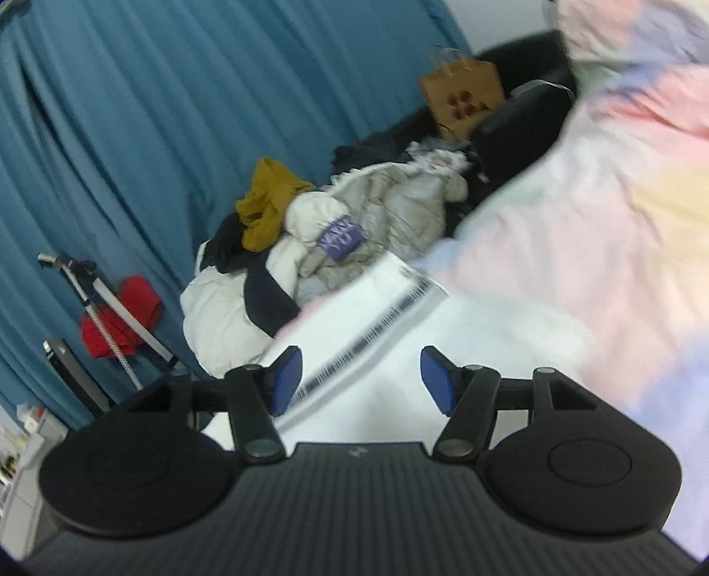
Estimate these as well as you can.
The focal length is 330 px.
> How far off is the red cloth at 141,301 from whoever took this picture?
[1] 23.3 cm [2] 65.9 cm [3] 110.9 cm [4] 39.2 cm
[3] 110.9 cm
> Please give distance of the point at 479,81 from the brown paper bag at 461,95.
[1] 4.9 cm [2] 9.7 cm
[2] 9.7 cm
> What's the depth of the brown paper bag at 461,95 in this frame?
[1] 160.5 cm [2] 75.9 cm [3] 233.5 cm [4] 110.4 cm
[4] 110.4 cm
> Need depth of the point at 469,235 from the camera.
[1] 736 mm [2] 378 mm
[2] 378 mm
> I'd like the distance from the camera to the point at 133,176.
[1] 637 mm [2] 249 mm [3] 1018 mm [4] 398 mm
[3] 1018 mm
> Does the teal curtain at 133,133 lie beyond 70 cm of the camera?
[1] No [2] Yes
[2] Yes
